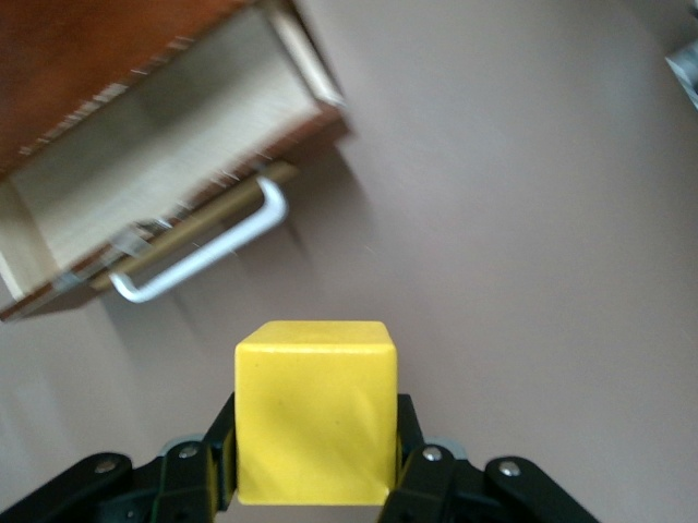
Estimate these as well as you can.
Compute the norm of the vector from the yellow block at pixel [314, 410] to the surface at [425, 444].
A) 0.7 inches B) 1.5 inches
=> B
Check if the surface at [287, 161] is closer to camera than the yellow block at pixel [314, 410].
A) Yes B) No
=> B
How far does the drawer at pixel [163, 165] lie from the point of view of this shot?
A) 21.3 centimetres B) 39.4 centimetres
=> B
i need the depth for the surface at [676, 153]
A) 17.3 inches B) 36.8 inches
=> A
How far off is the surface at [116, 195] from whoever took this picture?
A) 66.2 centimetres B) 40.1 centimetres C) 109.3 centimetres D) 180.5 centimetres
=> B
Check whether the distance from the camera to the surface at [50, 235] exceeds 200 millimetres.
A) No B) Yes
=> B
